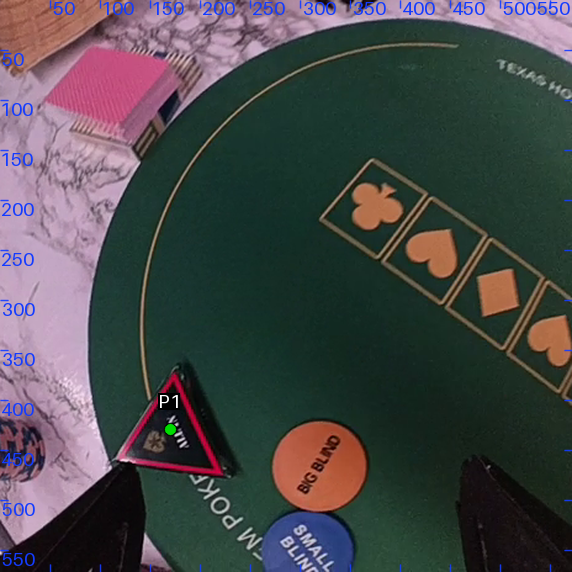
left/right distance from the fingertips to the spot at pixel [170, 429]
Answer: Left by 6.9 cm.
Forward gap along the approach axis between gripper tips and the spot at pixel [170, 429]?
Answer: 8.9 cm.
